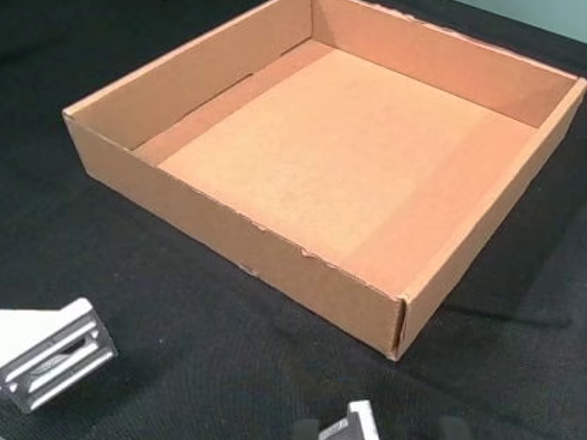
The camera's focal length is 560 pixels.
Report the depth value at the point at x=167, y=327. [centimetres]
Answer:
Approx. 24.1 centimeters
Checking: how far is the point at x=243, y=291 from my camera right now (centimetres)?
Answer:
Approx. 25.4 centimeters
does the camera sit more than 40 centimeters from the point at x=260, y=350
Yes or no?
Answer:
No
